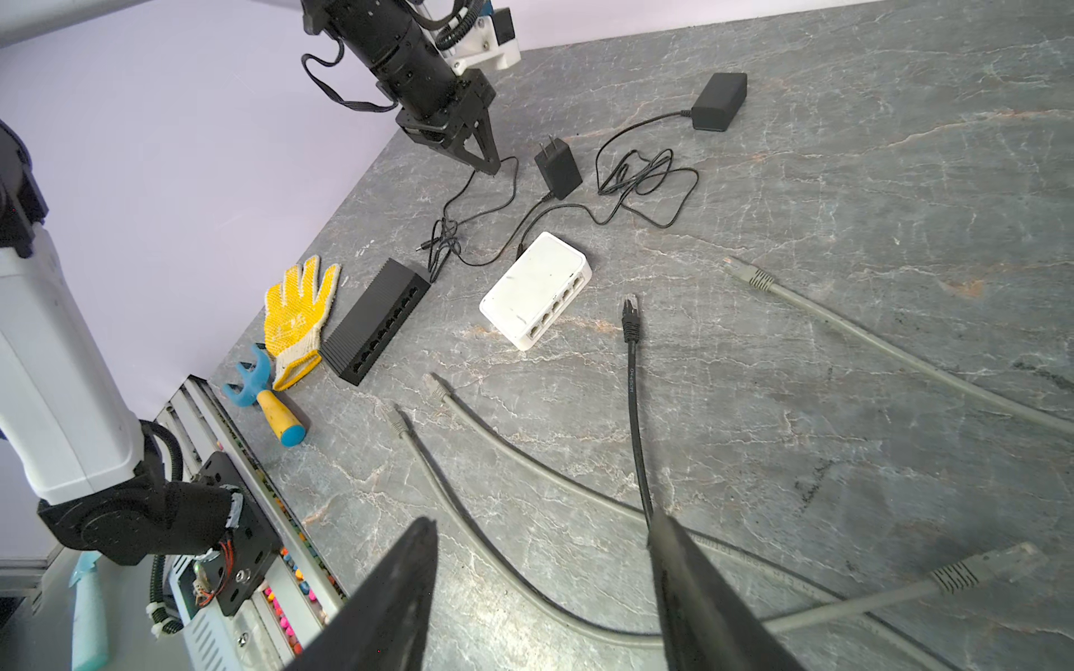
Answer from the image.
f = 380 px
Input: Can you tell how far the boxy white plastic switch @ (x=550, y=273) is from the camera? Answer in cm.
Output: 36.3 centimetres
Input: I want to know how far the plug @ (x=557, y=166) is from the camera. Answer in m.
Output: 0.407 metres
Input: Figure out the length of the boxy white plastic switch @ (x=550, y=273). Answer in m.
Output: 0.103 metres
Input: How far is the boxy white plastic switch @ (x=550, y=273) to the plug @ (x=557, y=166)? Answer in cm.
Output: 12.2 centimetres
